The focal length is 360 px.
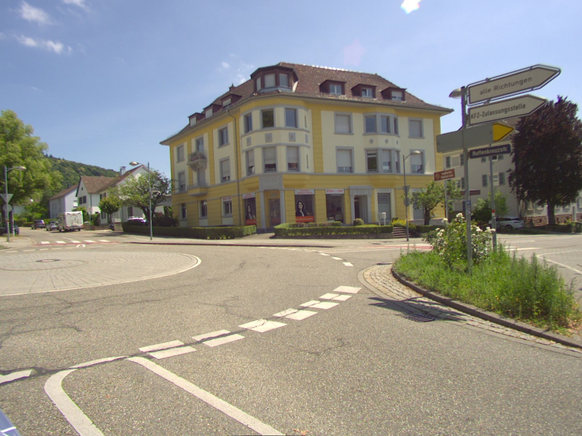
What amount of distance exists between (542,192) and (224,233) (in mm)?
34487

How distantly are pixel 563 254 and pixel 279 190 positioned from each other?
63.7ft

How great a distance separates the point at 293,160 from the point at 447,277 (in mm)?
23401

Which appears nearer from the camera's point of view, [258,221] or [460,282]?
[460,282]

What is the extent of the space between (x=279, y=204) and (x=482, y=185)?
2910cm

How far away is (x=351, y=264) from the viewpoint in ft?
37.6

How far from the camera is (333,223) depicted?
2920 centimetres

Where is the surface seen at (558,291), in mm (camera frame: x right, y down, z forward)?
(3642, 969, 5209)

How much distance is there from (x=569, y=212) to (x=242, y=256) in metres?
55.6

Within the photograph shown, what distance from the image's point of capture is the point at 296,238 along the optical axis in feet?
80.3

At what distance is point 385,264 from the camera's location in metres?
11.4

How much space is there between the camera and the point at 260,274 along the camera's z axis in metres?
9.72

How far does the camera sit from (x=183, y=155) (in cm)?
4001

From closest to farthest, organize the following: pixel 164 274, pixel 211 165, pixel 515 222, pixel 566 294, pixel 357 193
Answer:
pixel 566 294 → pixel 164 274 → pixel 357 193 → pixel 211 165 → pixel 515 222

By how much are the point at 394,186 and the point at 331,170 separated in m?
6.87

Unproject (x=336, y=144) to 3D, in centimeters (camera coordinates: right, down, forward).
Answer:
(389, -628, 3192)

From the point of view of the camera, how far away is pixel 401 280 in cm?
828

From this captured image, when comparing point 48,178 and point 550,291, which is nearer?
point 550,291

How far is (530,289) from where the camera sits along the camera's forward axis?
18.0 feet

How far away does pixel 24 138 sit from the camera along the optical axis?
3732 cm

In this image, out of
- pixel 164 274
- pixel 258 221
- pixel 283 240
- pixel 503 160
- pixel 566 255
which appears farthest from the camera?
pixel 503 160

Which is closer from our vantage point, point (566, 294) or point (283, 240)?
point (566, 294)

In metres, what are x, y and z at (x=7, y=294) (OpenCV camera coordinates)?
(-5.83, 1.54, 7.09)
